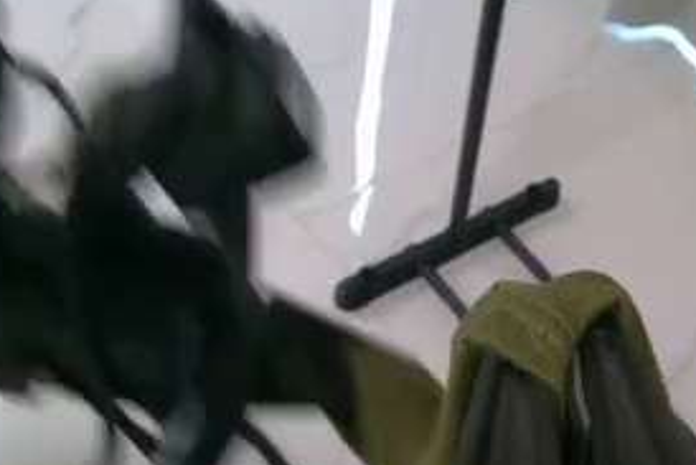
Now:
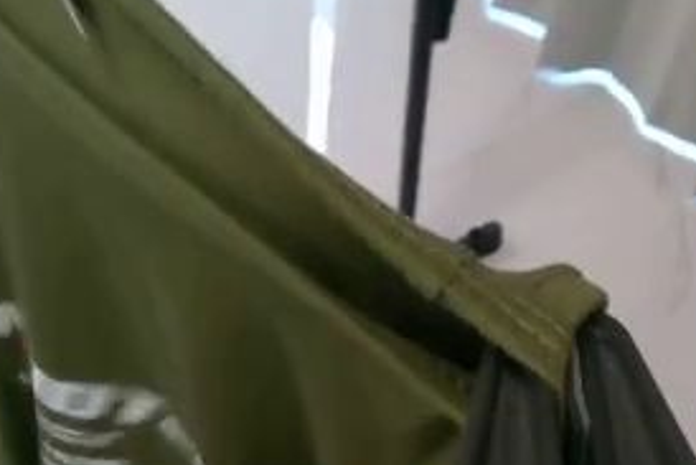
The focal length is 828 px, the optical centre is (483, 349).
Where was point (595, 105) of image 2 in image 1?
[662, 62]
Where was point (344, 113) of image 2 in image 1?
[402, 60]
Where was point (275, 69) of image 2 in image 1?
[339, 12]
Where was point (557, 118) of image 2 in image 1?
[622, 74]
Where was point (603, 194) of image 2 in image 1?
[664, 155]
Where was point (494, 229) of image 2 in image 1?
[551, 186]
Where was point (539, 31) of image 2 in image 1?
out of view
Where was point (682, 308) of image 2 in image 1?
out of view
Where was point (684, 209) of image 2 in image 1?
out of view
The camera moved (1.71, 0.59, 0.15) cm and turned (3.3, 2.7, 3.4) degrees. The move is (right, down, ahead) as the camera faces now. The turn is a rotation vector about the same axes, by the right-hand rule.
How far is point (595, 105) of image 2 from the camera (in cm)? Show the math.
Same point in image 1: (662, 62)
Lens distortion: small
With the camera's turn undone = (662, 62) rotated by (-3.3, -2.7, -3.4) degrees = (603, 108)
Parallax in x = 603 - 595 = 8 px, too small to triangulate
Estimated depth ~ 159.7 cm
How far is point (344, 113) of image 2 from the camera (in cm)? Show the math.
Same point in image 1: (402, 60)
Lens distortion: small
With the camera's turn undone = (402, 60) rotated by (-3.3, -2.7, -3.4) degrees = (349, 117)
Parallax in x = 349 - 344 = 5 px, too small to triangulate
Estimated depth ~ 148.4 cm
